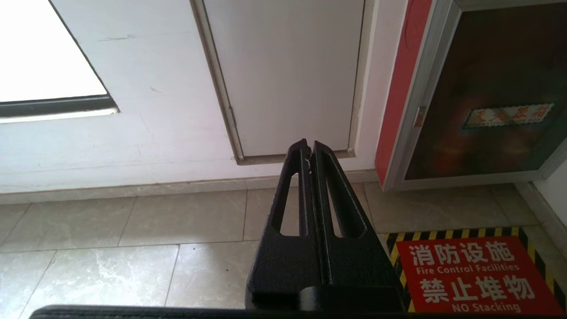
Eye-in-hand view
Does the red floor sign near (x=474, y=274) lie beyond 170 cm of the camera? no
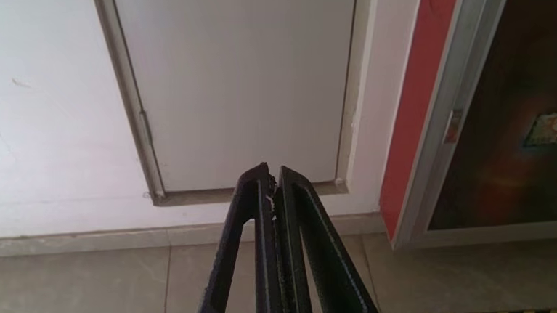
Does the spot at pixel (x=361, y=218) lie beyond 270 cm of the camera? no
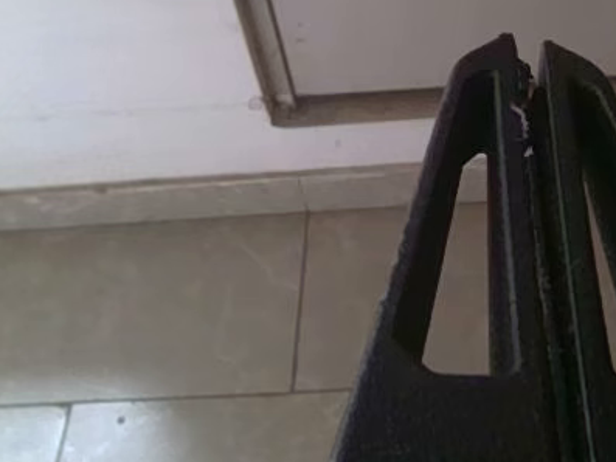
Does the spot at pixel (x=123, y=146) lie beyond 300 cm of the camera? no
